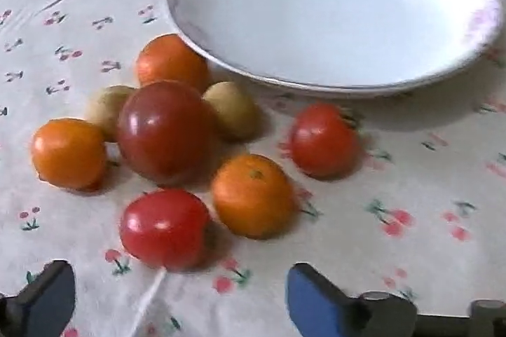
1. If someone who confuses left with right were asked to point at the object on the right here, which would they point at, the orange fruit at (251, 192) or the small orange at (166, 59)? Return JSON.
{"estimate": "the small orange"}
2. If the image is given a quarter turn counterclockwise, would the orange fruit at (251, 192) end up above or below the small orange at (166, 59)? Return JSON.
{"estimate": "above"}
